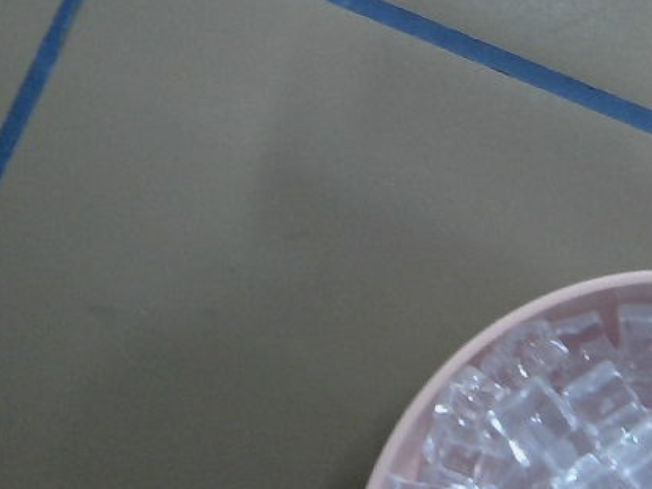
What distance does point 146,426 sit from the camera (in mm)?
335

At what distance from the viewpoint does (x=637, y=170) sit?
317 millimetres

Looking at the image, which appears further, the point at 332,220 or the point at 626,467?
the point at 332,220

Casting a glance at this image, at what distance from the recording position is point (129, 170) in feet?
1.10

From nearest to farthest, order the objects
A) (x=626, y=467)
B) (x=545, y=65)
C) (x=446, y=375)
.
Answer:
(x=446, y=375) < (x=626, y=467) < (x=545, y=65)

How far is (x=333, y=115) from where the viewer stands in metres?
0.33

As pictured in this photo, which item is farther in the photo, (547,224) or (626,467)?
(547,224)

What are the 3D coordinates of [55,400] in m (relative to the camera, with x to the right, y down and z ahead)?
(-0.118, 0.068, 0.338)

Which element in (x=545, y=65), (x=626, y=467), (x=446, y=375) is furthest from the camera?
(x=545, y=65)

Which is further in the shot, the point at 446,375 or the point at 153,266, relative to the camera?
the point at 153,266

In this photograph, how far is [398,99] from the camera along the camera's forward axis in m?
0.33

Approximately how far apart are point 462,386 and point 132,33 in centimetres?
21.2

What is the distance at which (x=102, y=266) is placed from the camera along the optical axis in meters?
0.34

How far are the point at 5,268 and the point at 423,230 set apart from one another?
186mm

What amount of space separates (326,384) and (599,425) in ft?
0.39

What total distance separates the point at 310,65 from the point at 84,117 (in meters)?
0.10

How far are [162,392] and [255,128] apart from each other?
124mm

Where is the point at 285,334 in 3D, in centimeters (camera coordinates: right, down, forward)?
(-1.8, 4.0, 33.0)

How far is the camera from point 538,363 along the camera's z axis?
27.1cm

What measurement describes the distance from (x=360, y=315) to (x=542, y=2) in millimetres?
165

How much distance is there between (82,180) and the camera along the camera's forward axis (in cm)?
33.6

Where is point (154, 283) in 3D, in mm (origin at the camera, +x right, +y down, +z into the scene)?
(-76, 17, 334)

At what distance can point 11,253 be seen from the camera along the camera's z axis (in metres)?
0.34
